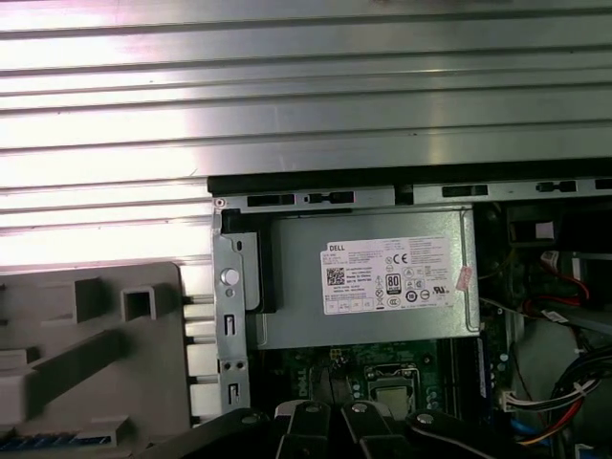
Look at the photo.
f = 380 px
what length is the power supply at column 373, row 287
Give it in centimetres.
11.9 cm
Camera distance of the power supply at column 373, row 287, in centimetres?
22.3 cm
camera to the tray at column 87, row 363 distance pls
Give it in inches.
12.3 in
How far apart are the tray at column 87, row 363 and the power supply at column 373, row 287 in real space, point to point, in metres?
0.251 m
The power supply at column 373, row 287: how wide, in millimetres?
78 mm
